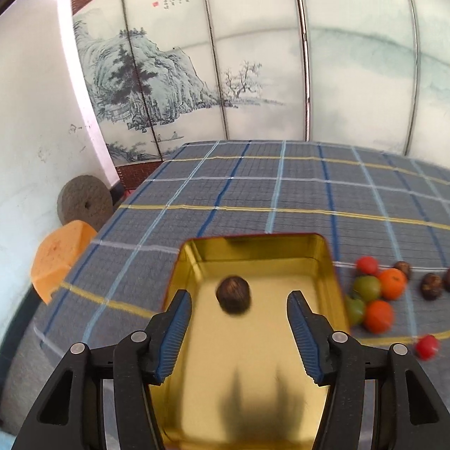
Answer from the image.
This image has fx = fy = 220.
For an observer opposite the camera and looking at it, does the dark brown fruit located at (234, 291) appear to the right of the orange located at (392, 279)? Format: JSON
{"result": "yes"}
Were the orange located at (392, 279) swapped with the dark brown fruit located at (234, 291), would the orange located at (392, 279) move toward the left side of the frame? Format: JSON
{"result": "yes"}
